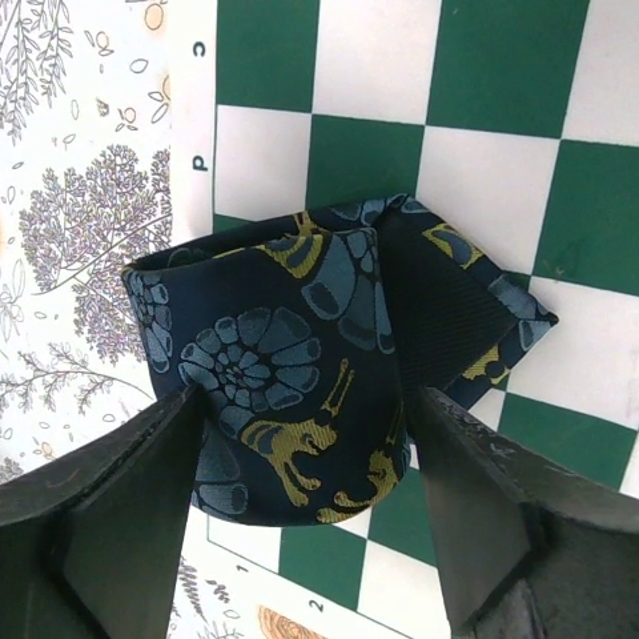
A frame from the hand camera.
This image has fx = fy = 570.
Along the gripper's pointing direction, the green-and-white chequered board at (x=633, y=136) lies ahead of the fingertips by 45 mm.
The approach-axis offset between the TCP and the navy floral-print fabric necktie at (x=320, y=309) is 9 mm.
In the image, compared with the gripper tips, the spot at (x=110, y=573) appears lower.
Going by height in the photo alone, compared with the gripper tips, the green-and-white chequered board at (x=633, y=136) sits higher.
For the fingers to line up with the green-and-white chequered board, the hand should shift 80 mm right.
